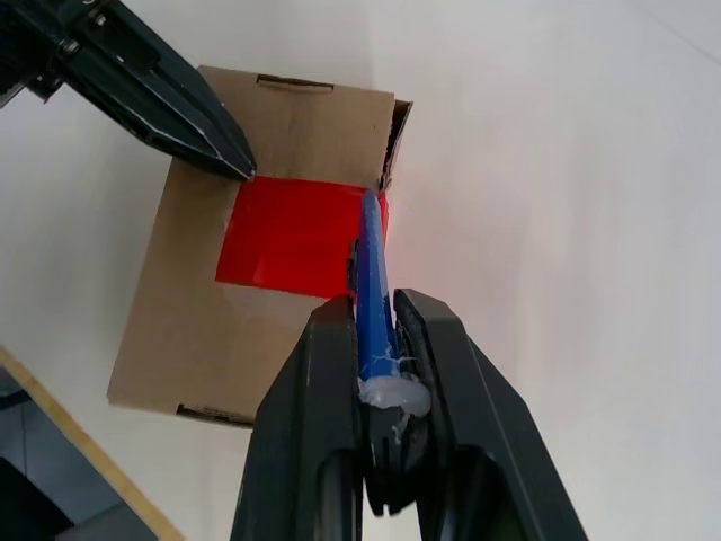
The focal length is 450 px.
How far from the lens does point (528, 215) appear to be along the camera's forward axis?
23.3 cm

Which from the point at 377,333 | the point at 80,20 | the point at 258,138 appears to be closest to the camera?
the point at 377,333

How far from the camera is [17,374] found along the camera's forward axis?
0.22 meters

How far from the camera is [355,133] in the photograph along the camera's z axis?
182mm

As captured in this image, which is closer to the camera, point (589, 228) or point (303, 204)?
point (303, 204)

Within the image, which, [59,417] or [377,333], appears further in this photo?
[59,417]

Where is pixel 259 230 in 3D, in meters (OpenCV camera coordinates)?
(-0.036, -0.016, 0.173)

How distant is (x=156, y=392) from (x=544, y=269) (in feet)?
0.61

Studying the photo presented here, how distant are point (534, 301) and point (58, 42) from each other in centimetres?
21.9

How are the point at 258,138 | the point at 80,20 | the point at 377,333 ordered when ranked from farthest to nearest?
the point at 258,138, the point at 80,20, the point at 377,333

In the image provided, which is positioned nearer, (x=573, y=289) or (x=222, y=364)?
(x=222, y=364)

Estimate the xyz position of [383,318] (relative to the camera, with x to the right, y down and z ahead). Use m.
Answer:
(0.005, 0.008, 0.079)

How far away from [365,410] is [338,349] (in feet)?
0.04

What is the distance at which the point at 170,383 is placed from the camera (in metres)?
0.16

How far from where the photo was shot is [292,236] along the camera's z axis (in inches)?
6.77

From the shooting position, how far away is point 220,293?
167mm

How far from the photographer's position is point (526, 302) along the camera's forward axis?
22.5cm

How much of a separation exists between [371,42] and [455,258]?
0.14m

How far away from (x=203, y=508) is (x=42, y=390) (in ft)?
0.32

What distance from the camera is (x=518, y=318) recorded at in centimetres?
22.3

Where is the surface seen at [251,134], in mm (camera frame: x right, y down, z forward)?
(-41, -56, 182)

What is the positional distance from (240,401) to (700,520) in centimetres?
21.3

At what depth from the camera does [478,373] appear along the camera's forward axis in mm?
66
